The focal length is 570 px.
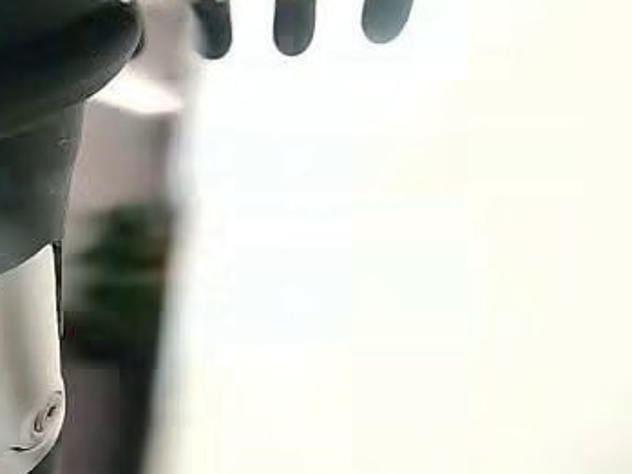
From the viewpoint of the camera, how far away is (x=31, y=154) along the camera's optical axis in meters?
0.07

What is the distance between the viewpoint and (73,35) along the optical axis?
2.36 inches

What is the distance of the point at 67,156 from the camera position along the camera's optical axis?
7.2 centimetres

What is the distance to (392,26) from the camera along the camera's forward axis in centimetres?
19.1

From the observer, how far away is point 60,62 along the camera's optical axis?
5.9 centimetres

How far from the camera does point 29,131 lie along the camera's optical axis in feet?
0.21

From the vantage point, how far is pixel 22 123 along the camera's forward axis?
59 millimetres

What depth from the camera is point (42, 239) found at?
75mm

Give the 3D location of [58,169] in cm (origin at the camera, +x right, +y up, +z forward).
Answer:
(-3.4, 0.9, 7.1)

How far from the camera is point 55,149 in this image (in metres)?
0.07
